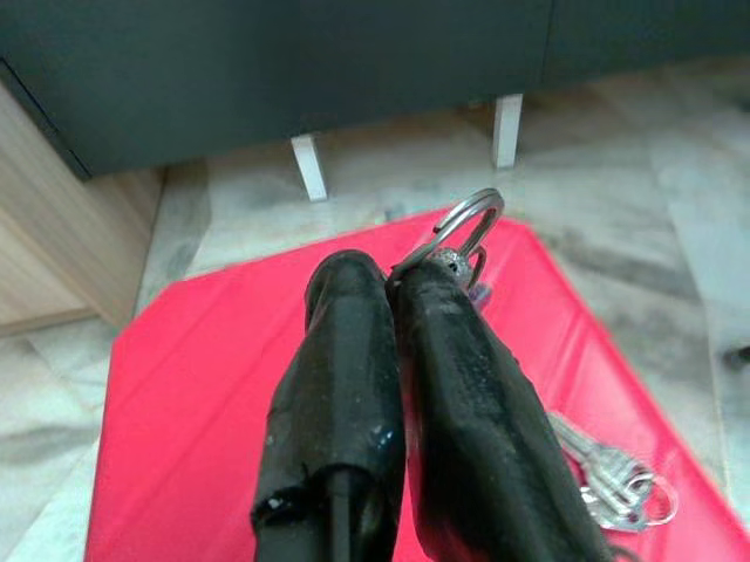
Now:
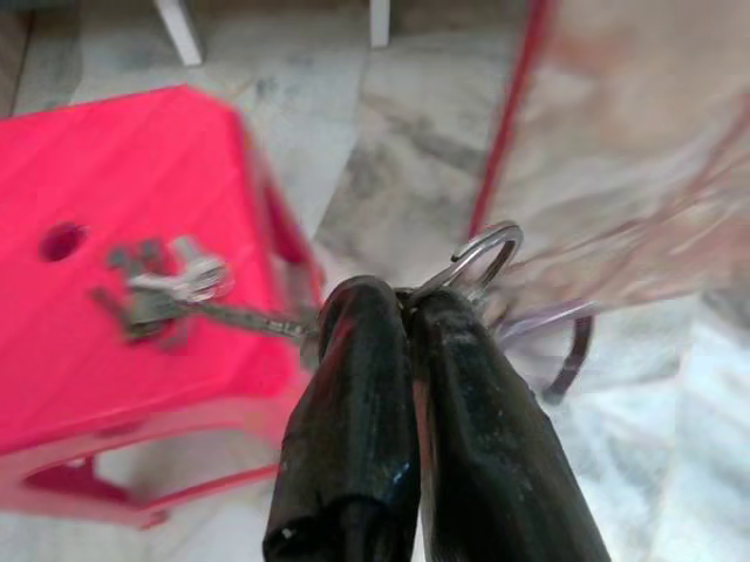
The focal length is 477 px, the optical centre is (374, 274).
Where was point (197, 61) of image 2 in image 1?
[322, 195]
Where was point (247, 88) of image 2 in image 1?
[375, 217]
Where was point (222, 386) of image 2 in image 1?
out of view
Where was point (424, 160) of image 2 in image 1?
[584, 276]
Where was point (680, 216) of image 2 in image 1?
out of view
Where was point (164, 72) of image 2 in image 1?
[288, 208]
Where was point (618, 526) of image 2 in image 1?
out of view
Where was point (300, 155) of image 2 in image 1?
hidden
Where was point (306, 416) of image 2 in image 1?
on the gripper
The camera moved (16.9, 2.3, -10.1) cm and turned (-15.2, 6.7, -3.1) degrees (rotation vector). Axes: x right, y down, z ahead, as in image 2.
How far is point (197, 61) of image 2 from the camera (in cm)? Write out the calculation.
In image 1: (322, 195)
Lens distortion: small
Without the rotation = (322, 195) rotated by (15.2, -6.7, 3.1) degrees = (266, 48)
Shift in x = 266 - 197 = 69 px
Pixels from centre = 266 - 374 = -108 px
Depth = (focal length * move right - pixels from centre * move ahead) / shift = (477 * 16.9 - (-108) * (-10.1)) / 69 = (8061.3 - 1090.8) / 69 = 6970.5 / 69 = 101.0 cm
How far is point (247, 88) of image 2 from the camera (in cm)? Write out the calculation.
In image 1: (375, 217)
Lens distortion: small
Without the rotation = (375, 217) rotated by (15.2, -6.7, 3.1) degrees = (324, 79)
Shift in x = 324 - 247 = 77 px
Pixels from centre = 324 - 374 = -50 px
Depth = (focal length * move right - pixels from centre * move ahead) / shift = (477 * 16.9 - (-50) * (-10.1)) / 77 = (8061.3 - 505) / 77 = 7556.3 / 77 = 98.1 cm
